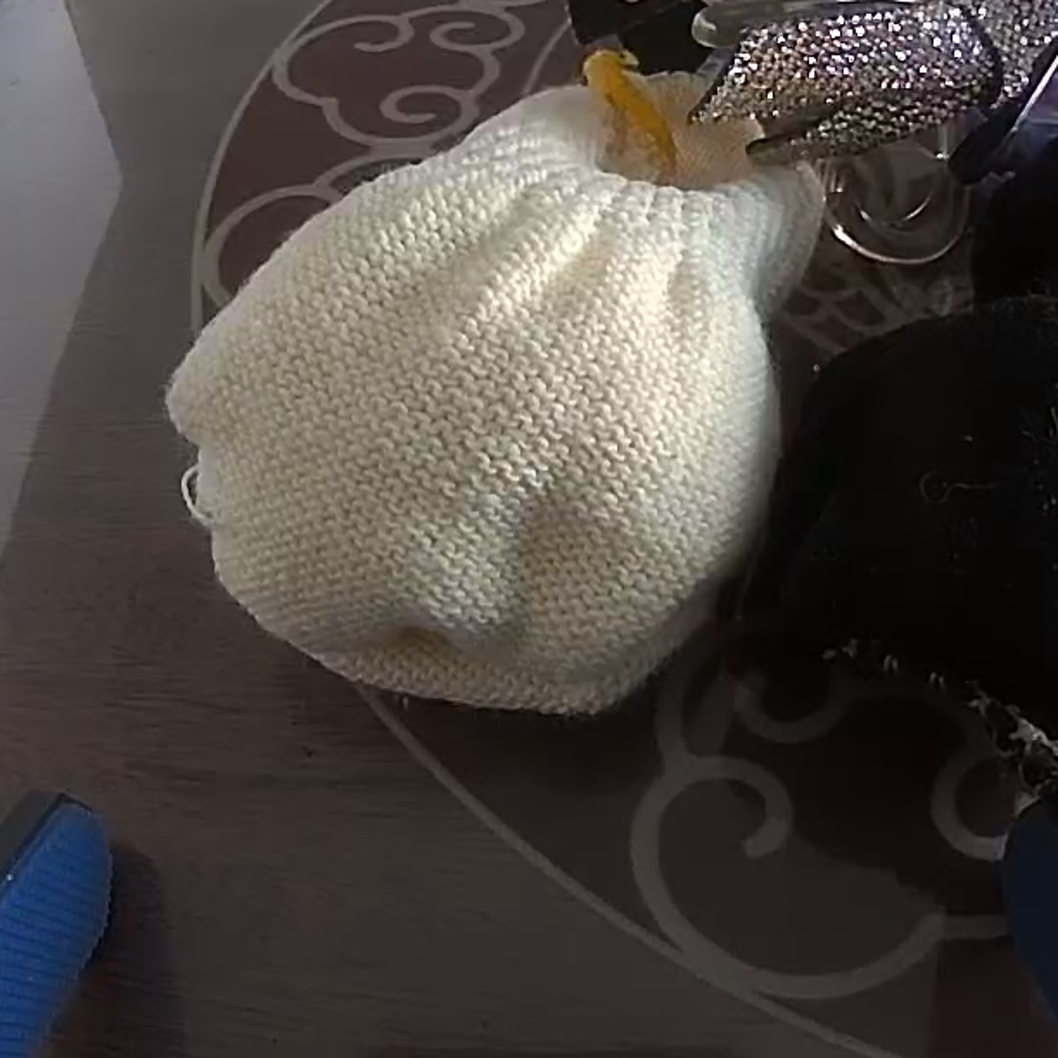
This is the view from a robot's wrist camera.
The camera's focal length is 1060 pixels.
Edge to edge, how wide is the cream knitted pouch at (484,414)? Roughly is fine.
6 cm
Please tell me the depth of the cream knitted pouch at (484,414) as seen from the camera. Roughly is fine.
10 cm
